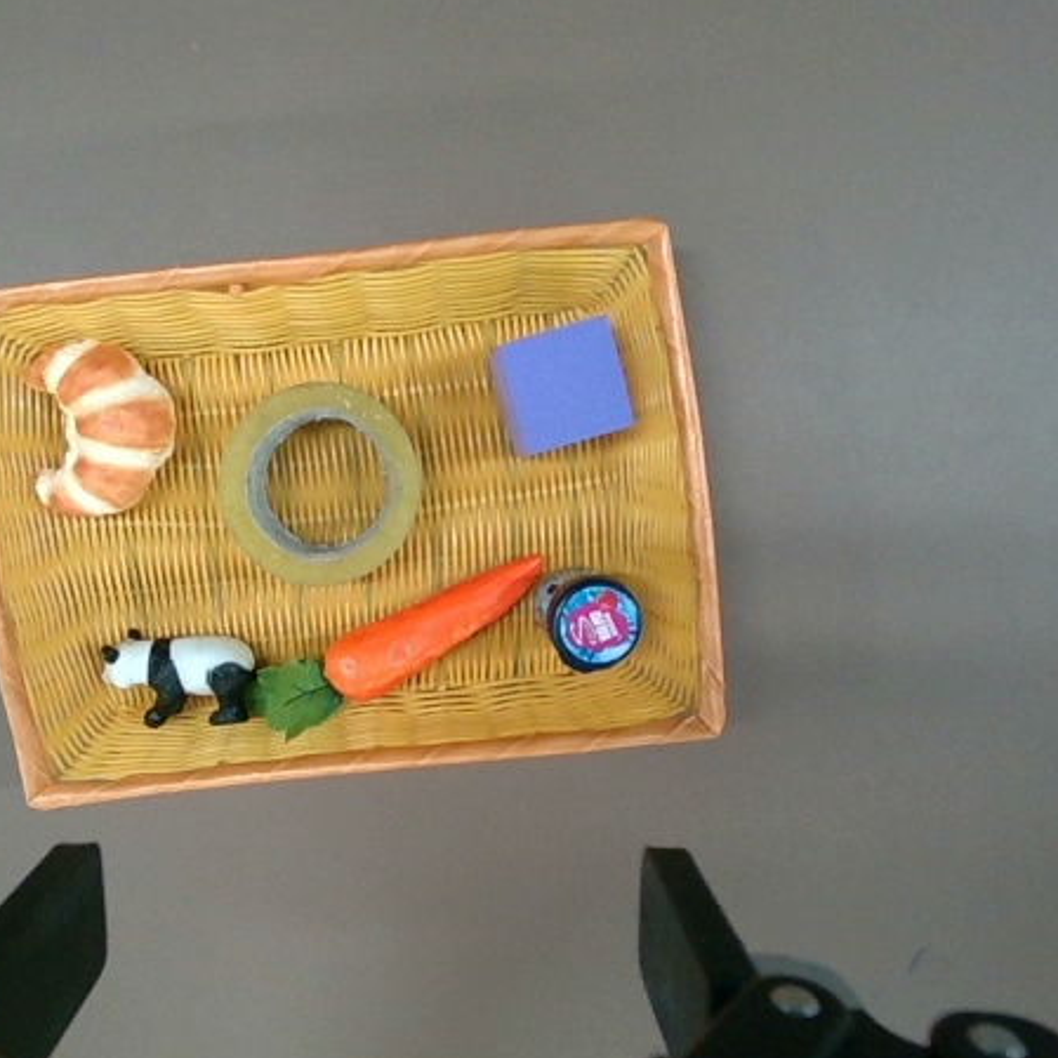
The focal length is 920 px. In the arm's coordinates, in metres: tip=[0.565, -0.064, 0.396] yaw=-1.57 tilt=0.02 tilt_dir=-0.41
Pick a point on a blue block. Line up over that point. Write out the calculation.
Blue block: pixel (559, 380)
Spot straight below the gripper: (408, 619)
Gap right in the picture ≈ 0.082 m
Gap up in the picture ≈ 0.131 m
Picture right, in the arm's axes = (cos(yaw), sin(yaw)) = (cos(-1.57), sin(-1.57)) = (0.001, -1.000)
Picture up, in the arm's axes = (-sin(yaw), cos(yaw)) = (1.000, 0.001)
Move = gap right × picture right + gap up × picture up = 0.082 × (0.001, -1.000) + 0.131 × (1.000, 0.001) = (0.131, -0.082) m
Goal = tip + move = (0.565, -0.064) + (0.131, -0.082) = (0.696, -0.146) m
Length of the move = √(0.131² + (-0.082)²) = 0.155 m
Lined up before the move (within 0.02 m)? 0.155 ≥ 0.02, so no
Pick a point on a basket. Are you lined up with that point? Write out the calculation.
Basket: pixel (404, 321)
Spot straight below the gripper: (408, 619)
Gap right in the picture ≈ 0.000 m
Gap up in the picture ≈ 0.173 m
Picture right, in the arm's axes = (cos(yaw), sin(yaw)) = (cos(-1.57), sin(-1.57)) = (0.001, -1.000)
Picture up, in the arm's axes = (-sin(yaw), cos(yaw)) = (1.000, 0.001)
Move = gap right × picture right + gap up × picture up = 0.000 × (0.001, -1.000) + 0.173 × (1.000, 0.001) = (0.173, 0.000) m
Goal = tip + move = (0.565, -0.064) + (0.173, 0.000) = (0.738, -0.064) m
Length of the move = √(0.173² + 0.000²) = 0.173 m
Lined up (within 0.02 m)? 0.173 ≥ 0.02, so no
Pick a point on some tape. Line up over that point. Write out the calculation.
Tape: pixel (298, 559)
Spot straight below the gripper: (408, 619)
Gap right in the picture ≈ -0.060 m
Gap up in the picture ≈ 0.038 m
Picture right, in the arm's axes = (cos(yaw), sin(yaw)) = (cos(-1.57), sin(-1.57)) = (0.001, -1.000)
Picture up, in the arm's axes = (-sin(yaw), cos(yaw)) = (1.000, 0.001)
Move = gap right × picture right + gap up × picture up = -0.060 × (0.001, -1.000) + 0.038 × (1.000, 0.001) = (0.038, 0.060) m
Goal = tip + move = (0.565, -0.064) + (0.038, 0.060) = (0.603, -0.004) m
Length of the move = √(0.038² + 0.060²) = 0.071 m
Lined up before the move (within 0.02 m)? 0.071 ≥ 0.02, so no
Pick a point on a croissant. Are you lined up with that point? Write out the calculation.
Croissant: pixel (121, 411)
Spot straight below the gripper: (408, 619)
Gap right in the picture ≈ -0.154 m
Gap up in the picture ≈ 0.120 m
Picture right, in the arm's axes = (cos(yaw), sin(yaw)) = (cos(-1.57), sin(-1.57)) = (0.001, -1.000)
Picture up, in the arm's axes = (-sin(yaw), cos(yaw)) = (1.000, 0.001)
Move = gap right × picture right + gap up × picture up = -0.154 × (0.001, -1.000) + 0.120 × (1.000, 0.001) = (0.120, 0.154) m
Goal = tip + move = (0.565, -0.064) + (0.120, 0.154) = (0.685, 0.090) m
Length of the move = √(0.120² + 0.154²) = 0.195 m
Lined up (within 0.02 m)? 0.195 ≥ 0.02, so no
